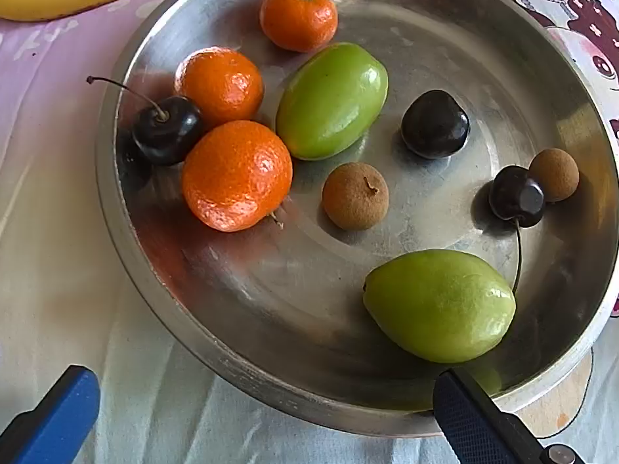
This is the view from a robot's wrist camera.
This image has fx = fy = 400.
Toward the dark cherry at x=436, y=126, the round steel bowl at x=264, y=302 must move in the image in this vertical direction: up.
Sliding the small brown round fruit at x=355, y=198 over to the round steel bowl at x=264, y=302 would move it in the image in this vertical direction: down.
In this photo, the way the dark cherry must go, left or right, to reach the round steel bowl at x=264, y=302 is left.
